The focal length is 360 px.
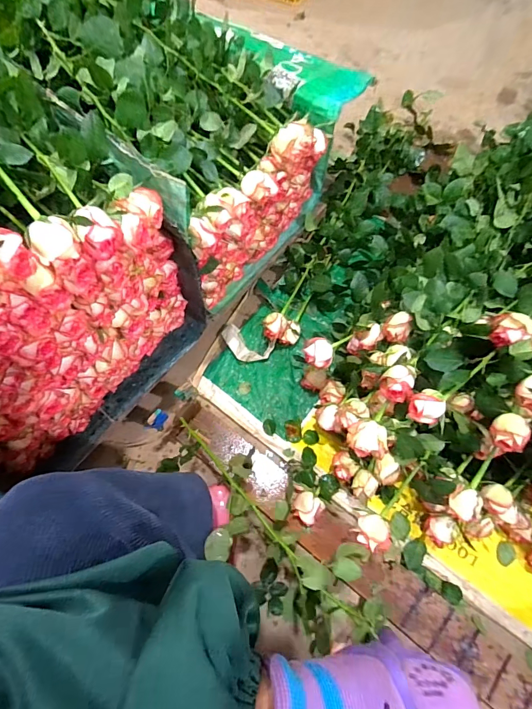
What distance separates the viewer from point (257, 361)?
0.773 metres

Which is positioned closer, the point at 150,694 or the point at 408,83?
the point at 150,694

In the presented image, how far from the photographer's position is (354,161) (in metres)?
0.992

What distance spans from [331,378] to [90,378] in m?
0.440

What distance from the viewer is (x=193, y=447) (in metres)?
0.620

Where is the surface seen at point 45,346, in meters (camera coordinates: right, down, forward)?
(-0.260, -0.008, 0.424)

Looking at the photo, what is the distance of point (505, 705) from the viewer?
53.2 centimetres

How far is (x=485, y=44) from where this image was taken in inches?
49.81

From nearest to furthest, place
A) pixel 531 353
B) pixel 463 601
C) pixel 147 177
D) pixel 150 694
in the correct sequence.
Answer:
pixel 150 694 < pixel 147 177 < pixel 531 353 < pixel 463 601

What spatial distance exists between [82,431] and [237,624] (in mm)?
505

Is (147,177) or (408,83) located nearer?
(147,177)

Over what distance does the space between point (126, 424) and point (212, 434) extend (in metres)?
0.182

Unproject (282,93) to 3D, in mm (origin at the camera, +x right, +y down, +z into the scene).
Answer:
(30, -489, 704)

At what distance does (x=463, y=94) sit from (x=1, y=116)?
1.274 meters

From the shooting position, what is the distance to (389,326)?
0.609m

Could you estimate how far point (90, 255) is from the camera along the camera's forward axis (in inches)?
15.30

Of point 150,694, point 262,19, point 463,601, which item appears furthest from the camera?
point 262,19

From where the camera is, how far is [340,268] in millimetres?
859

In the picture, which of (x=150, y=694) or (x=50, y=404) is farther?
(x=50, y=404)

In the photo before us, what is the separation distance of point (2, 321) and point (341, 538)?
586 millimetres

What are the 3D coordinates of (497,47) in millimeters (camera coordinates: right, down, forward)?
(765, -1015, 1258)

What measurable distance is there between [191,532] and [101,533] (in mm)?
234

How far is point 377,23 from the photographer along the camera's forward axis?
1.330 metres
